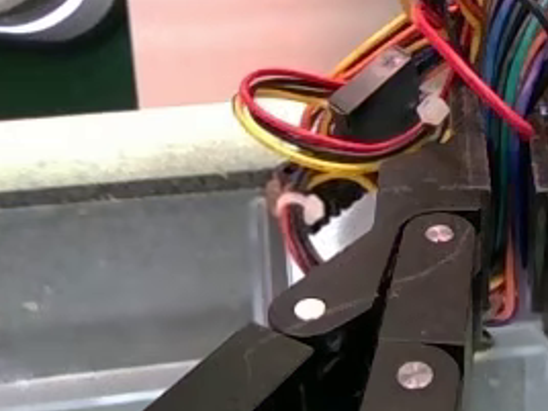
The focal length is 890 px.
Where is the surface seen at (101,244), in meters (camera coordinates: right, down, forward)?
(-0.081, 0.018, 0.460)

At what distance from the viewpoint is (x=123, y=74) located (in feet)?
3.790

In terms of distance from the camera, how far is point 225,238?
0.453 meters

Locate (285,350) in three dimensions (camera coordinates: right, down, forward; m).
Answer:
(0.002, 0.015, 0.100)

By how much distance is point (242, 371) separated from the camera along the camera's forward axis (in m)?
0.097

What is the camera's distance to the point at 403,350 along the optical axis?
0.095 metres

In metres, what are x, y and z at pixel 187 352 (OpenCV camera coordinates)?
(-0.040, 0.071, 0.460)

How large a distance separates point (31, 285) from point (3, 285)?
0.013 metres

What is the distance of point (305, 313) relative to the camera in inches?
4.13

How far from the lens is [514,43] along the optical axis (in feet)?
0.480

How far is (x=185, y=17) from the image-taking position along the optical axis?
0.548 m

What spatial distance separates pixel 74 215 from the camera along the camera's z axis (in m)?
0.460

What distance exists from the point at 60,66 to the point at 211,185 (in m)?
0.760

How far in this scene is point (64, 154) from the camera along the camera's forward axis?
0.382 m
